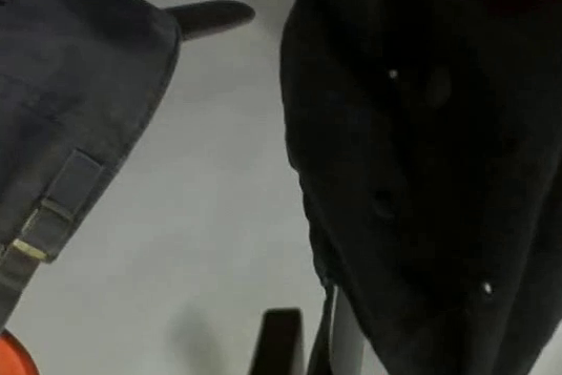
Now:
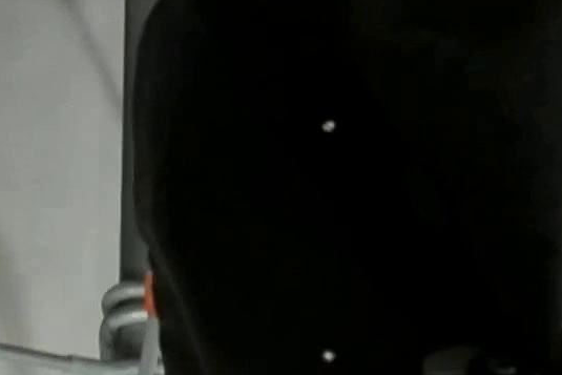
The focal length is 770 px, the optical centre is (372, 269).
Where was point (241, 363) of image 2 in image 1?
moved
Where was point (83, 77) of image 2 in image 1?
hidden
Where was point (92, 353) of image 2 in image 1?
out of view
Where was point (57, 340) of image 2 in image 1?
out of view
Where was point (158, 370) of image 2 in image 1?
out of view
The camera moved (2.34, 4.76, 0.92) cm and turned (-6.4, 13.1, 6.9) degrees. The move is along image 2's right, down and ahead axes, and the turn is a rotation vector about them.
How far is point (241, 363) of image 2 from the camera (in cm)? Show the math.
Same point in image 1: it moved, so can't triangulate
Depth ≈ 16.6 cm
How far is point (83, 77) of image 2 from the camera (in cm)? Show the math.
Same point in image 1: hidden, so can't triangulate
Depth ≈ 85.8 cm
